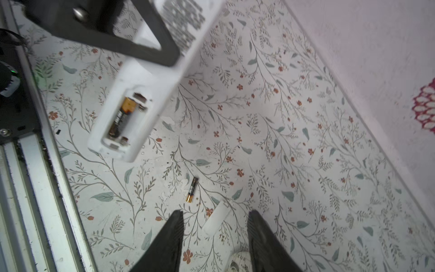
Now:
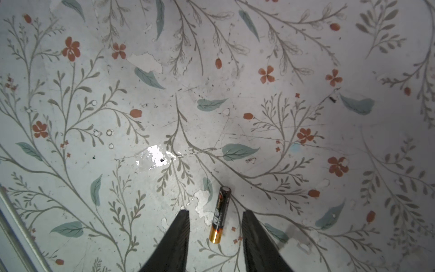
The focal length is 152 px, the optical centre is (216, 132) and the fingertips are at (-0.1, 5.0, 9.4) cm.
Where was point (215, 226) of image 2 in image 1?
[189, 193]
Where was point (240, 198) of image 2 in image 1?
[201, 183]
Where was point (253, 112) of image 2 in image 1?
[210, 147]
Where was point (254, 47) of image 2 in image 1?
[212, 123]
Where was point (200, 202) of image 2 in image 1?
[183, 184]
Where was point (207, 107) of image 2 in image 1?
[192, 142]
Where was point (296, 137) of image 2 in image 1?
[225, 159]
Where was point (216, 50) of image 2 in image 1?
[198, 121]
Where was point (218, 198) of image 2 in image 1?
[192, 181]
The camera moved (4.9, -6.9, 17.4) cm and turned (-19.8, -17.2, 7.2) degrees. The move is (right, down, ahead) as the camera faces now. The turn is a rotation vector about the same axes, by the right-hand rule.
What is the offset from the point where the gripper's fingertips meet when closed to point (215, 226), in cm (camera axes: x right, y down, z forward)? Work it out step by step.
Match in image 1: (189, 193)
Lens distortion: small
Without the rotation = (189, 193) rotated by (19.8, 17.2, -7.2) degrees = (240, 137)
Disparity in y = 137 - 226 = -89 px
Pixels from centre = 137 - 132 = 5 px
Depth = (focal length · move down - pixels from centre · move ahead) / disparity = (152 · (-6.9) - 5 · 17.4) / (-89) = (-1048.8 - 87) / (-89) = -1135.8 / (-89) = 12.8 cm
Right of the camera ≈ -0.1 cm
Down from the camera ≈ 7.4 cm
From the fingertips = (right, down, depth) - fingertips = (-0.1, 7.4, 12.8) - (-0.1, 5.0, 9.4) = (0.0, 2.4, 3.4) cm
Is that point where the fingertips would close? no
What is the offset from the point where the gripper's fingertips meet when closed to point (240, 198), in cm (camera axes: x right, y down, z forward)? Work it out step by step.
Match in image 1: (201, 183)
Lens distortion: small
Without the rotation = (201, 183) rotated by (19.8, 17.2, -7.2) degrees = (250, 127)
Disparity in y = 127 - 198 = -71 px
Pixels from centre = 127 - 132 = -5 px
Depth = (focal length · move down - pixels from centre · move ahead) / disparity = (152 · (-6.9) - (-5) · 17.4) / (-71) = (-1048.8 - (-87)) / (-71) = -961.8 / (-71) = 13.5 cm
Right of the camera ≈ 2.1 cm
Down from the camera ≈ 5.6 cm
From the fingertips = (right, down, depth) - fingertips = (2.1, 5.6, 13.5) - (-0.1, 5.0, 9.4) = (2.2, 0.6, 4.1) cm
Is that point where the fingertips would close? no
